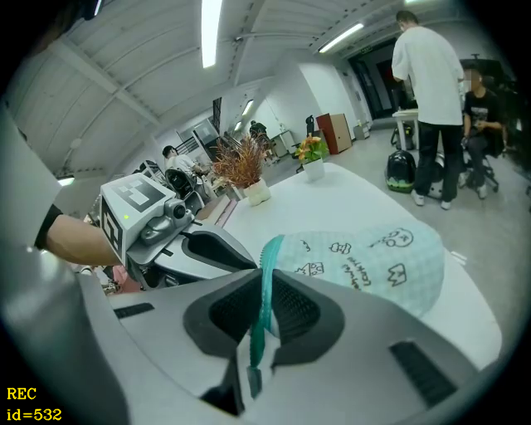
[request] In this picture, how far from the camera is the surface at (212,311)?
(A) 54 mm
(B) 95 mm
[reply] A
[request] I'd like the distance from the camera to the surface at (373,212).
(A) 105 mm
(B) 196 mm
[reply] B
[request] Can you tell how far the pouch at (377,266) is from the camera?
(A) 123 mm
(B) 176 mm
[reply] A
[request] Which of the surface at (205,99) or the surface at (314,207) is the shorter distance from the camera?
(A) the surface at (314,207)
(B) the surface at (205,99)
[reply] A
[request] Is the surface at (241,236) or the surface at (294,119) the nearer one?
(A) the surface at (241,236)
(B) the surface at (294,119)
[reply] A
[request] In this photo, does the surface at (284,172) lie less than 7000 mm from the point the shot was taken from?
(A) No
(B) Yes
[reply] B
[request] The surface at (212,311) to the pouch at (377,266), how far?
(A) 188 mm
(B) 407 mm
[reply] A
